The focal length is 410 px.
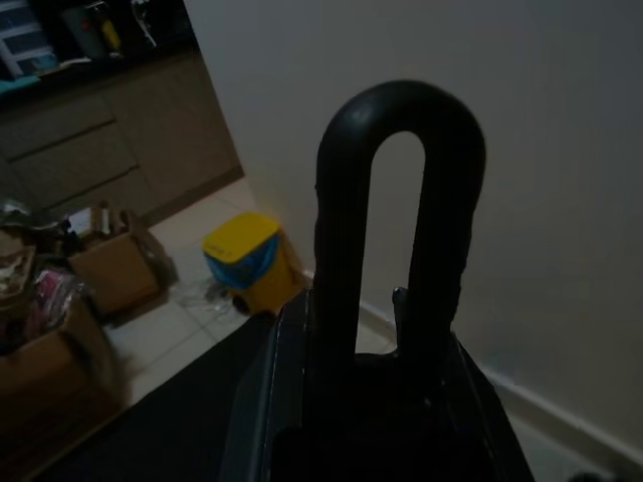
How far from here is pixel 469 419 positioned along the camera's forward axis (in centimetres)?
6.9

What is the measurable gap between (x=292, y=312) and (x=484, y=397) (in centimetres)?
4.0

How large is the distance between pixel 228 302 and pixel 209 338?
157 millimetres

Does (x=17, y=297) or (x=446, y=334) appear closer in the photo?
(x=446, y=334)

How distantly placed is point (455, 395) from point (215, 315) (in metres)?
1.39

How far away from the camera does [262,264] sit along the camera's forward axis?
1250 millimetres

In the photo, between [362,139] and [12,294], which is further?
[12,294]

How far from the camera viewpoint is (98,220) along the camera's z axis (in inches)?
56.36

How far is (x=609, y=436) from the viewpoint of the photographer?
29.44 inches

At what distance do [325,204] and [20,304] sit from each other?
1205mm

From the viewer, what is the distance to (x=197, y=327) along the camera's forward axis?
1.36m

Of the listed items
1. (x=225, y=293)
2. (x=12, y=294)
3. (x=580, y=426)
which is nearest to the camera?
(x=580, y=426)

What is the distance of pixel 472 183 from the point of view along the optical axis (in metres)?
0.07

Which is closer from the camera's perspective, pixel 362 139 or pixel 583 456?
pixel 362 139

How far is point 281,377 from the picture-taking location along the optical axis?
70 millimetres

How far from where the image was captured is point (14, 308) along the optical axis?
989 millimetres

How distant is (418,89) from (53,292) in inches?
49.10

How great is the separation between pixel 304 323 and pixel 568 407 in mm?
892

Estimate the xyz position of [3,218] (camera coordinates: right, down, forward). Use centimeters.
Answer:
(-103.1, -7.2, 130.4)

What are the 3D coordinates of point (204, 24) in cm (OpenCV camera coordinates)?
(-30.4, -53.8, 101.7)

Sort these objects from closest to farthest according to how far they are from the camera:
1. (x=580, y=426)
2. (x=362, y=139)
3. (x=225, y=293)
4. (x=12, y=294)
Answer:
(x=362, y=139) → (x=580, y=426) → (x=12, y=294) → (x=225, y=293)

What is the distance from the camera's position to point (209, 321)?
136.7 cm

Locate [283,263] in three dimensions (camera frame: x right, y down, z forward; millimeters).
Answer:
(-138, 73, 1325)
